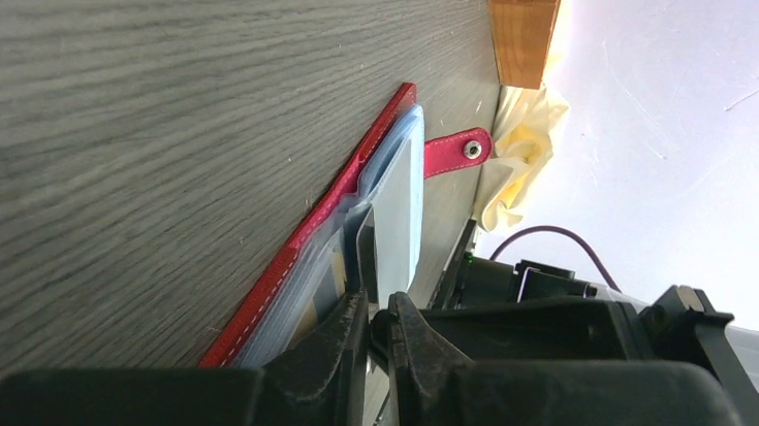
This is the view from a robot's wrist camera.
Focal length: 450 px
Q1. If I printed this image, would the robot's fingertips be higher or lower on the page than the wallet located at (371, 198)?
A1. The robot's fingertips are lower in the image.

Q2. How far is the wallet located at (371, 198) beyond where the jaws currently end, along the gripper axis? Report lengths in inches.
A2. Roughly 0.7 inches ahead of the tips.

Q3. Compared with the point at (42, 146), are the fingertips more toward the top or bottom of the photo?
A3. The fingertips are closer to the bottom edge than the point at (42, 146).

